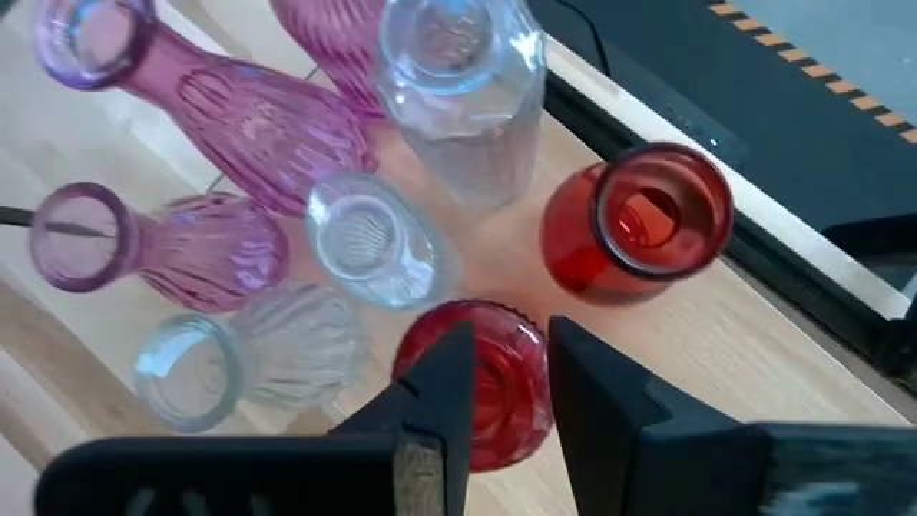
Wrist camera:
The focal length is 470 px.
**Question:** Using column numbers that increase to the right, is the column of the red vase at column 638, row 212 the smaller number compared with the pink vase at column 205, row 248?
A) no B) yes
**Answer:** A

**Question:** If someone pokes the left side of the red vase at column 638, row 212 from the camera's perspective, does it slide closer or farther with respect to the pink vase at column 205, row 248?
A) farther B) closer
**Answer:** A

